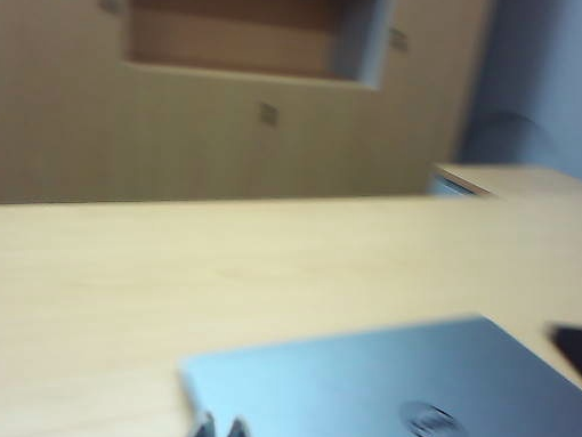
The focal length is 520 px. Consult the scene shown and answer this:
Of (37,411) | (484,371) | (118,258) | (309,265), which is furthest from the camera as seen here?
(309,265)

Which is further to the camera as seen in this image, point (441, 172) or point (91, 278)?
point (441, 172)

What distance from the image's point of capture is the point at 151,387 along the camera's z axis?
1.321ft

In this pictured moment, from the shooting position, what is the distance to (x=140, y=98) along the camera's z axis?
1852 mm

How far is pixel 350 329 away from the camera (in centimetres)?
52.1

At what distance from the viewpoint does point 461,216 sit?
0.895 metres

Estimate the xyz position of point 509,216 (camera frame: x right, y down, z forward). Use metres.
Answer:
(0.384, -0.004, 0.933)

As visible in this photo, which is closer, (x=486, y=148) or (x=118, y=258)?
(x=118, y=258)

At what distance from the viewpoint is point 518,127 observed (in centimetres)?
244.6

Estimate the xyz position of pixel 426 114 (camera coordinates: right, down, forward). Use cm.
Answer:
(61.4, -47.2, 240.4)

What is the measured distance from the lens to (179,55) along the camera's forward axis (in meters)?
2.304

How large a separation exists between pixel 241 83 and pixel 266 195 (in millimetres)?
484

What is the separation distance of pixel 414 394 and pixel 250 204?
17.86 inches

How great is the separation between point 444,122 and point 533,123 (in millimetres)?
374

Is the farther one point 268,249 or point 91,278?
point 268,249

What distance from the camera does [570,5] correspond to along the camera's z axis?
217.3cm

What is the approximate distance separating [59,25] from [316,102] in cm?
98.7

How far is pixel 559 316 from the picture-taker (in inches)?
24.09

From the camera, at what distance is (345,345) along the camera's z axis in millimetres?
456

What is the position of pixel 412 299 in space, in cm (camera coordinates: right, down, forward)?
(13.9, 9.3, 59.9)

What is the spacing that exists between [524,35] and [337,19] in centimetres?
84.6

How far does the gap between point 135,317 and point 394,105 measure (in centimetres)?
201.4

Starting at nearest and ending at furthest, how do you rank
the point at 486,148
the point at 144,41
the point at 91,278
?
the point at 91,278, the point at 144,41, the point at 486,148
